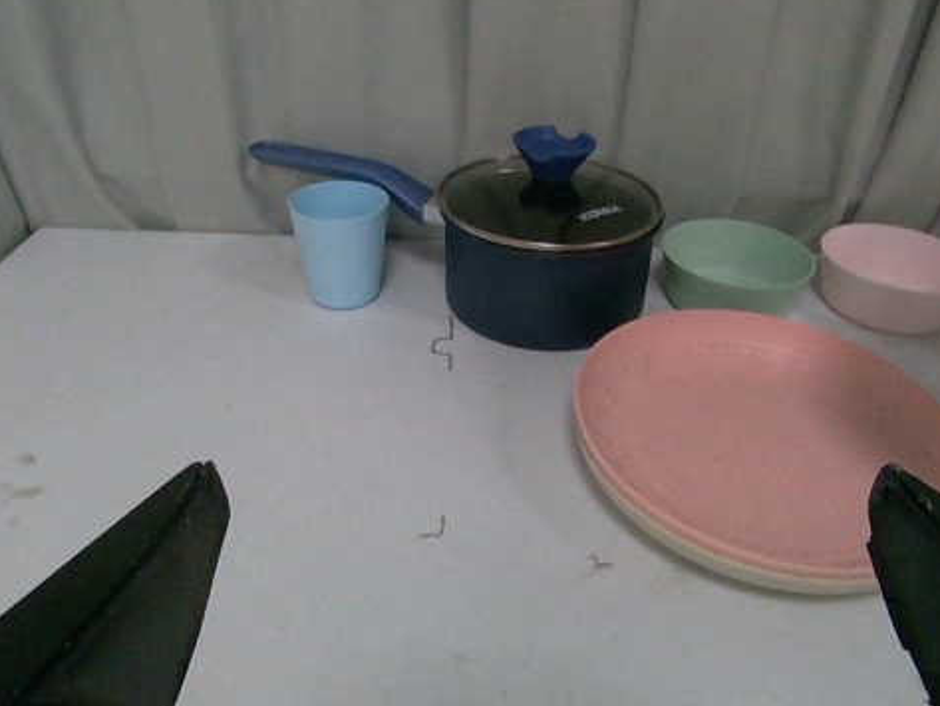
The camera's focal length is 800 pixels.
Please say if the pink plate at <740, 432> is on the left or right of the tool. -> right
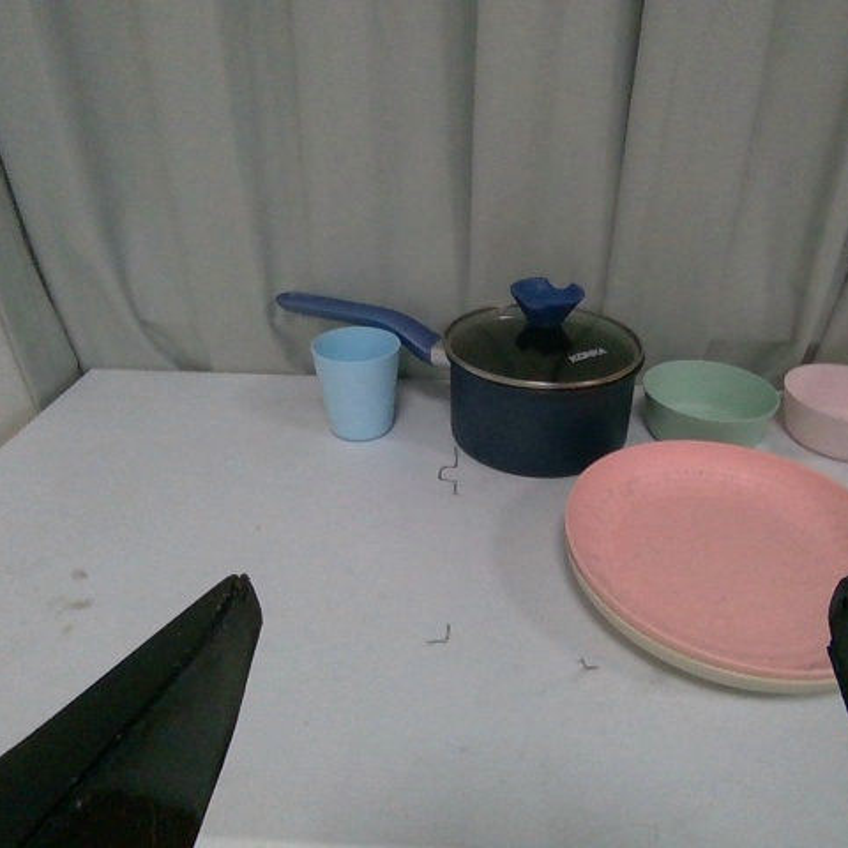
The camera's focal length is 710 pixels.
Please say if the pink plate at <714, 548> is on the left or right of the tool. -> right
